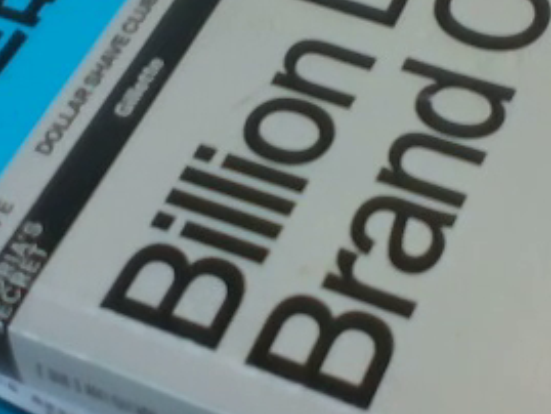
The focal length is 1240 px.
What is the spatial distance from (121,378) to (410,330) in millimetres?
48

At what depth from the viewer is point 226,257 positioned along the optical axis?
21.3cm

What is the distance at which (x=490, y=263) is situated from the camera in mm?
211

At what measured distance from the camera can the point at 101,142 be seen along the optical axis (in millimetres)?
229

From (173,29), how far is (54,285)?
6.1 cm

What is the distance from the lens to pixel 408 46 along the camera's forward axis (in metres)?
0.240

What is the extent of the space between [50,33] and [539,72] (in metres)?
0.095

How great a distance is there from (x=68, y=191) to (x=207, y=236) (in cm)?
2.7

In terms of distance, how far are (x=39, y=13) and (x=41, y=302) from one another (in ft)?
0.219

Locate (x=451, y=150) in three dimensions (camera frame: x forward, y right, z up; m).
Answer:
(0.225, 0.032, 0.010)

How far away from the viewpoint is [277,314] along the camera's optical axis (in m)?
0.207

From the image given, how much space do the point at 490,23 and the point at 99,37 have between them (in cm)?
7.6

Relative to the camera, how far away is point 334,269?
21.1 centimetres

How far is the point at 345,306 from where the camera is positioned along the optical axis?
20.7 centimetres

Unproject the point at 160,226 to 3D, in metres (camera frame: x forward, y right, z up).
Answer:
(0.218, -0.020, -0.003)

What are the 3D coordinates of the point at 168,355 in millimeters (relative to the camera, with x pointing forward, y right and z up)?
(203, -17, -24)

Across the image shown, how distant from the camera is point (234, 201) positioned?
0.220 meters

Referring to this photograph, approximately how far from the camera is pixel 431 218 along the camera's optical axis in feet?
0.711
